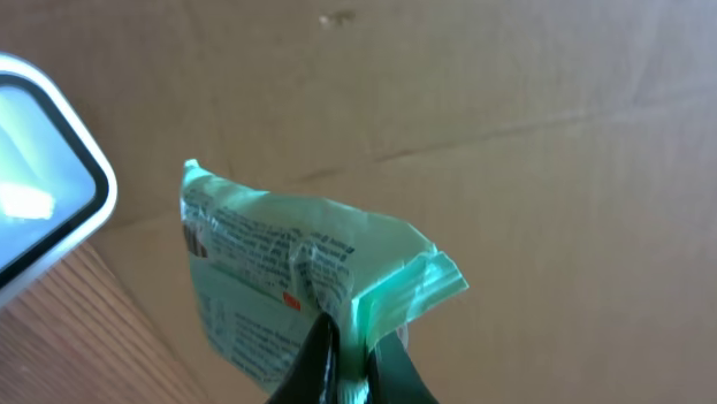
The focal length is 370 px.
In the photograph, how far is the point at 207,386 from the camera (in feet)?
1.240

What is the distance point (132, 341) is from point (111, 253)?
73 millimetres

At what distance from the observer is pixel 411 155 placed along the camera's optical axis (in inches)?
10.64

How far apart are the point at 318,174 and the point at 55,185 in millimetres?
154

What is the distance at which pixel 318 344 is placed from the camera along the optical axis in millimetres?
76

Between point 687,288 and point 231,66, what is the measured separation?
0.425 m

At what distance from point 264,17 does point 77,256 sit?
0.214 meters

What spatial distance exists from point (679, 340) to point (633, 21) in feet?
1.066

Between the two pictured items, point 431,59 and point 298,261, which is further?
point 431,59

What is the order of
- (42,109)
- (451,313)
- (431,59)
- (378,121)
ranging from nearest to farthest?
(42,109) < (431,59) < (378,121) < (451,313)

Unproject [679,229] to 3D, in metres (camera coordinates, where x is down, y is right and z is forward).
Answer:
(0.023, 0.262, 0.306)

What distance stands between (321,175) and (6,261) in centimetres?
17.8

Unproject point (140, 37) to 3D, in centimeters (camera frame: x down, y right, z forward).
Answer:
(-10.2, -13.5, 22.6)

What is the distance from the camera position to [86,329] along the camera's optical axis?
0.846 ft

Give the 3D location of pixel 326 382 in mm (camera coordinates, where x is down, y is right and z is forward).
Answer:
(33, -6, 68)

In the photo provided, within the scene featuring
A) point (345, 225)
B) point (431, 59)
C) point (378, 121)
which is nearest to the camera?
point (345, 225)

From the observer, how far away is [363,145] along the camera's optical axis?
0.265 meters

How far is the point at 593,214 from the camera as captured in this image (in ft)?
0.977

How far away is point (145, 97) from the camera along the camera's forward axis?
24.4 centimetres

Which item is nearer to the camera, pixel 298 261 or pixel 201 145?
pixel 298 261

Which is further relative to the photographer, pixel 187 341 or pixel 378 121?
pixel 187 341

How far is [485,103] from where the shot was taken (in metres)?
0.251

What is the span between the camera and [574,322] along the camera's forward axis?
358 mm
